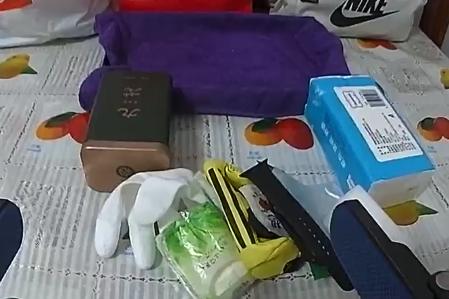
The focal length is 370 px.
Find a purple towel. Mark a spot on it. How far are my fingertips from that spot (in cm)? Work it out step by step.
Where the fingertips would meet: at (176, 193), depth: about 13.1 cm
Purple towel: at (226, 59), depth: about 54.0 cm
Ahead = object depth - fingertip depth = 54.0 - 13.1 = 40.9 cm
Right of the fingertips: about 7.2 cm
Down from the fingertips: about -9.1 cm
Total distance = sqrt(ahead^2 + right^2 + down^2) = sqrt(40.9^2 + 7.2^2 + (-9.1)^2) = 42.5 cm
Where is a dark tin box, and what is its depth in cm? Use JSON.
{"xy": [130, 128], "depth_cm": 33.7}
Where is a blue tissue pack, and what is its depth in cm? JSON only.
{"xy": [367, 137], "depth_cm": 33.3}
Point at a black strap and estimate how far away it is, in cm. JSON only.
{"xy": [295, 221], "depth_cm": 27.3}
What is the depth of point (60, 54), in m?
0.55
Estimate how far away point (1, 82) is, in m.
0.49
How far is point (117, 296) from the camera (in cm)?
26.7
